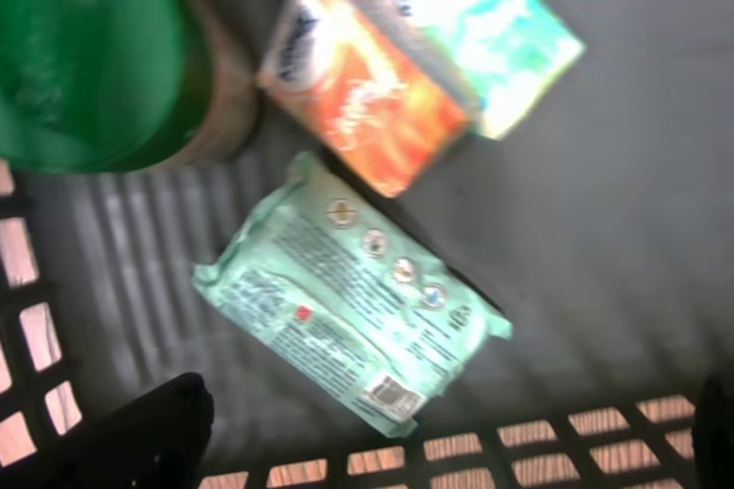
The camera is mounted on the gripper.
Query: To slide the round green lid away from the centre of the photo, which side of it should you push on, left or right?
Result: Right
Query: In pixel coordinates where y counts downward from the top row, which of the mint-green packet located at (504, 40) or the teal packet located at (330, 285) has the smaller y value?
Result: The mint-green packet
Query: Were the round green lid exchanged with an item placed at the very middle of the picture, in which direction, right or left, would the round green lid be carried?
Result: Right
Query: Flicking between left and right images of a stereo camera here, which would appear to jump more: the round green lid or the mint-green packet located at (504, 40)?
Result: The round green lid
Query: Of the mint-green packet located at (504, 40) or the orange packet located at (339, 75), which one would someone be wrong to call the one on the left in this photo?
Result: The mint-green packet
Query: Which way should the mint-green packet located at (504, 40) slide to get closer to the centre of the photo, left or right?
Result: Left
